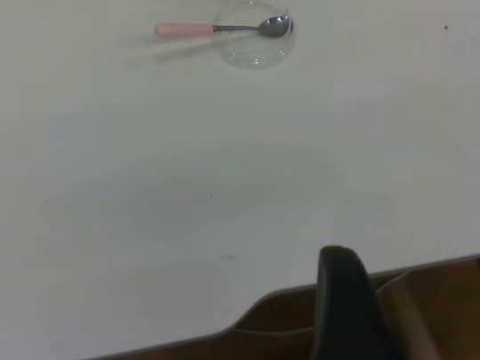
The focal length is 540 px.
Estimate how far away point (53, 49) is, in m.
0.56
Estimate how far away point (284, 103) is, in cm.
53.8
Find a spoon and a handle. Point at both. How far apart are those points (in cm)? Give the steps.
Spoon: pixel (272, 28), depth ~ 57.2 cm
Handle: pixel (164, 29), depth ~ 57.0 cm
Gap in the image plane ~ 11.3 cm
Depth gap = 57.2 - 57.0 = 0.2 cm
Straight-line distance = sqrt(gap in the image plane**2 + depth gap**2) = sqrt(11.3**2 + 0.2**2) = 11.3 cm
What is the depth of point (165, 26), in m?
0.57
